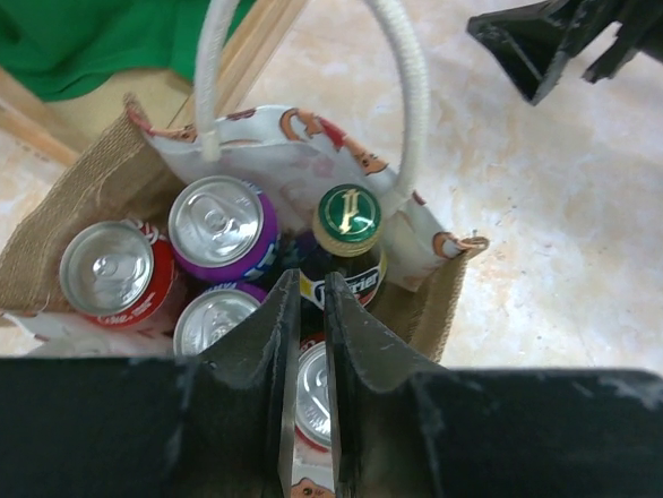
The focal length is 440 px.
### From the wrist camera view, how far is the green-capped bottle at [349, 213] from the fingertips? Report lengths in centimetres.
3.7 centimetres.

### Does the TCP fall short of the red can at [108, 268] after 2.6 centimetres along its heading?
Yep.

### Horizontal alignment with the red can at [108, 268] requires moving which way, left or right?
Left.

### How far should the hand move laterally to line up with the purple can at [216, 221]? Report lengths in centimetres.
Left by 5.5 centimetres.

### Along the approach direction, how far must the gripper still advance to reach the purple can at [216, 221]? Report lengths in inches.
3.2 inches.

